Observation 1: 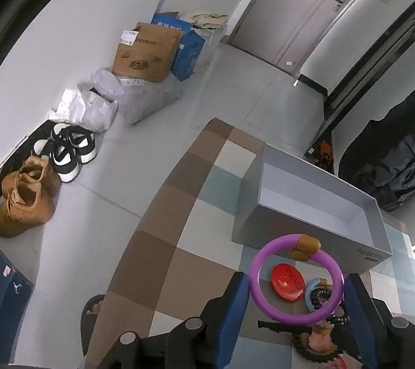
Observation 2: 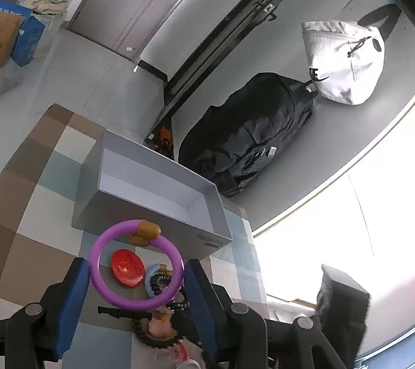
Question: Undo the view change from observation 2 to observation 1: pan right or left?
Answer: Right.

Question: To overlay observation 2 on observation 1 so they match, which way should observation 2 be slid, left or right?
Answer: Right.

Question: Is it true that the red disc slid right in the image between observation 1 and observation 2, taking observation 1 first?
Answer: No.

